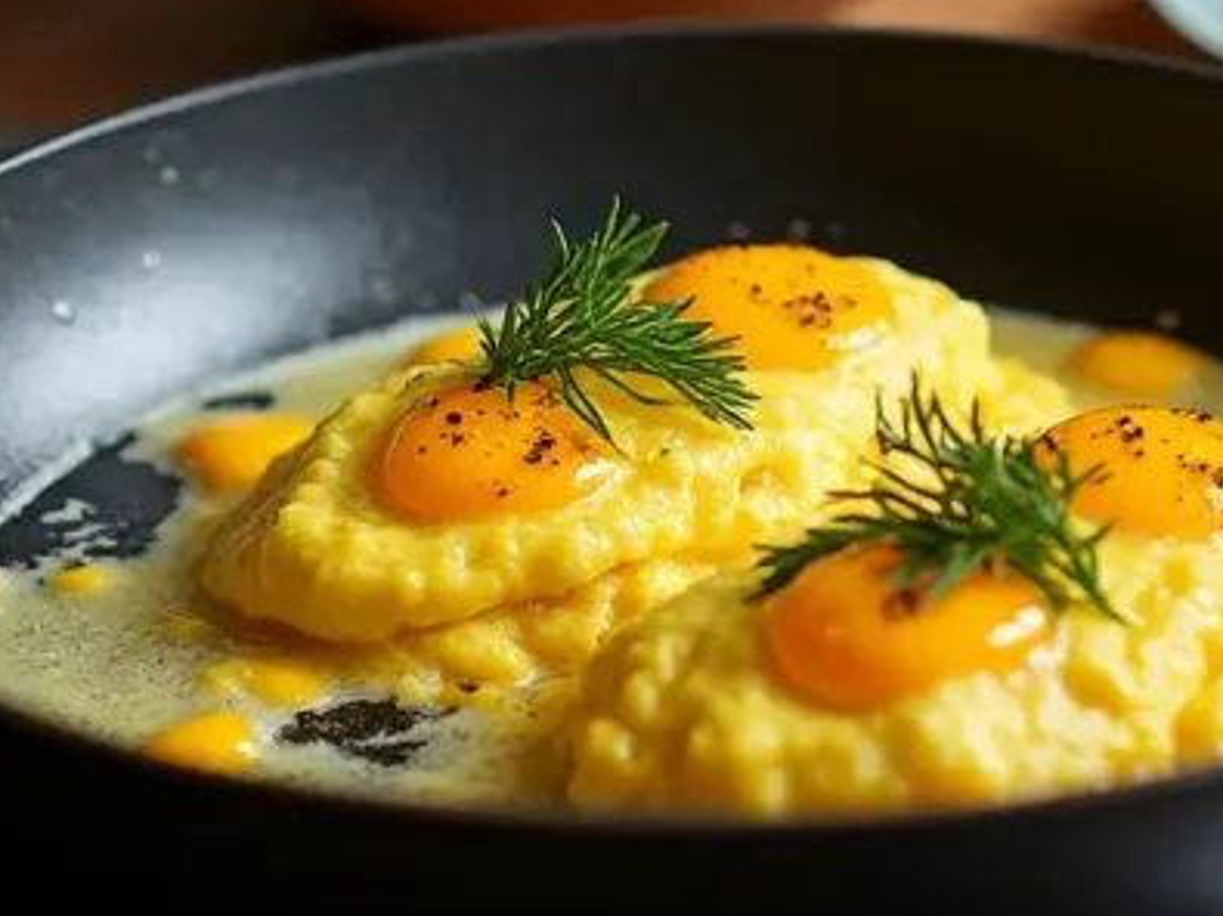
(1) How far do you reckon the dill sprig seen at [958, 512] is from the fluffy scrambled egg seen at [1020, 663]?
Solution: approx. 3.8 centimeters
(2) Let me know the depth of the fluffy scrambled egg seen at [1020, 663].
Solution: approx. 80.7 centimeters
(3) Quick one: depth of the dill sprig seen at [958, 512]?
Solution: approx. 83.8 centimeters
